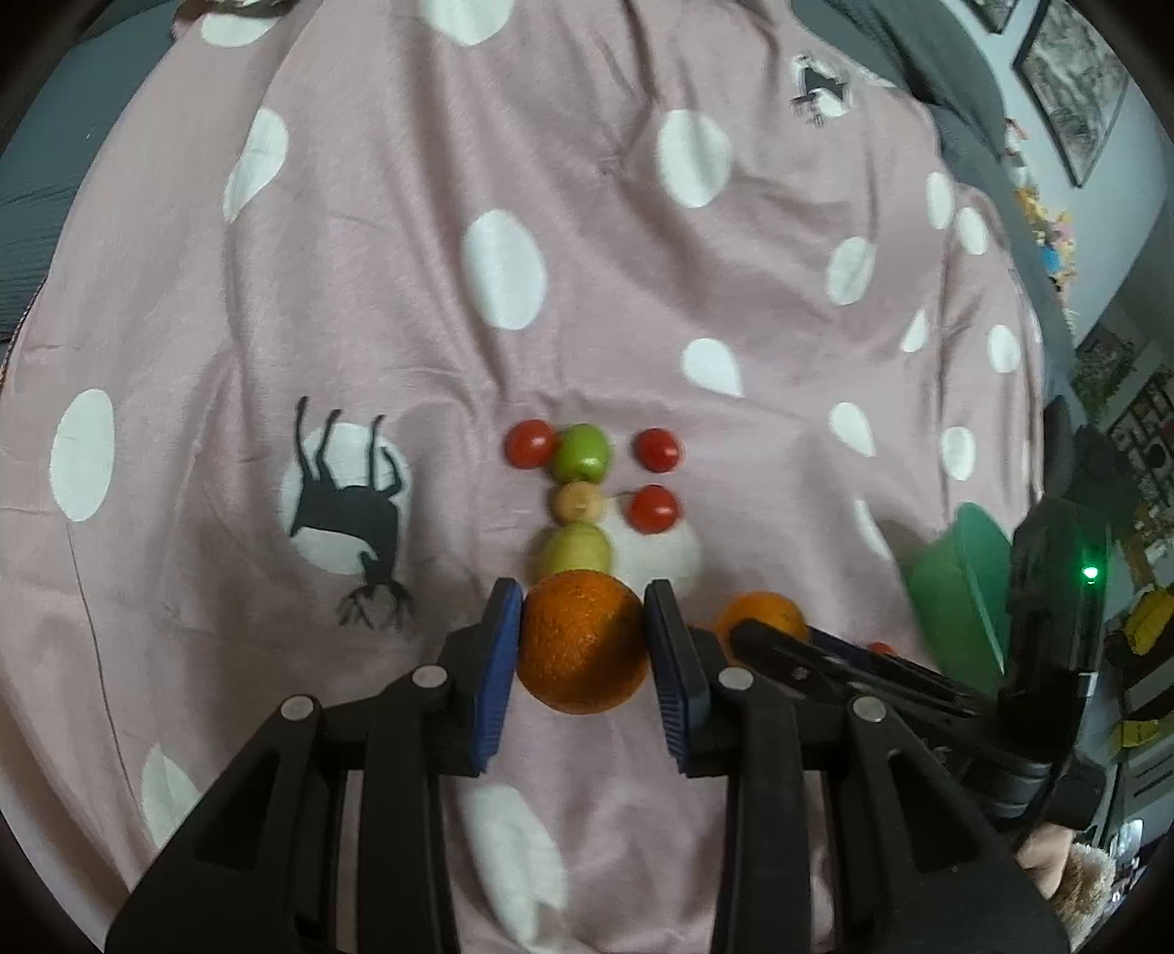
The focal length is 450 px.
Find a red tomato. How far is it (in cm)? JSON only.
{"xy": [654, 508], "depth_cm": 24.6}
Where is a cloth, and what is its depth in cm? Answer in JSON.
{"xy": [442, 223], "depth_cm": 20.7}
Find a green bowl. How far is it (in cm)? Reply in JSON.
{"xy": [955, 584], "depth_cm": 22.3}
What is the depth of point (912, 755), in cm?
4.9
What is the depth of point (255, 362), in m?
0.152
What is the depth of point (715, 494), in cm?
29.4
